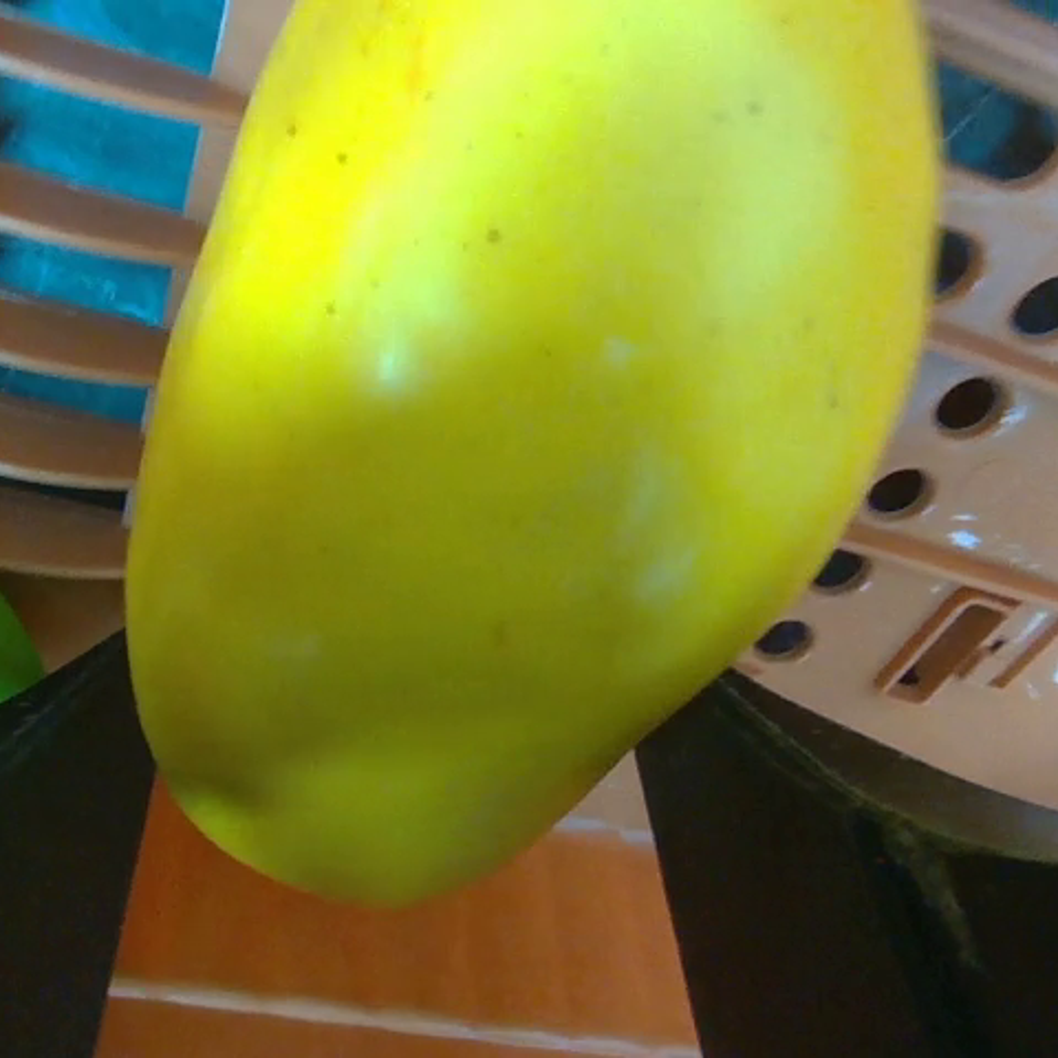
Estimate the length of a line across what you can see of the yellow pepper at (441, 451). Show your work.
Actual span ≈ 7.8 cm
Edge pixels: (144, 451), (882, 451)
Span in pixels = 882 − 144 = 738 px
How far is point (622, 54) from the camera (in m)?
0.069
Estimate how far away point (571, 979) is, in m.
0.166
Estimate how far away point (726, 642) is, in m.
0.106
